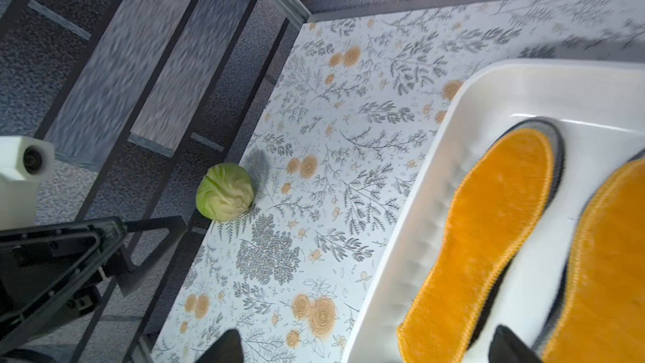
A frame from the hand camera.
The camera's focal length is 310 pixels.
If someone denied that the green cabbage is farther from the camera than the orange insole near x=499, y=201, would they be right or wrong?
wrong

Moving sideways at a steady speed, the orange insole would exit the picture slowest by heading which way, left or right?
left

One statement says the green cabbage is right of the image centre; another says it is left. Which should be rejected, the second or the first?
the first

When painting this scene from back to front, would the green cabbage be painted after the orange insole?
no

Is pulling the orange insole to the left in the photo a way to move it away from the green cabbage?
no

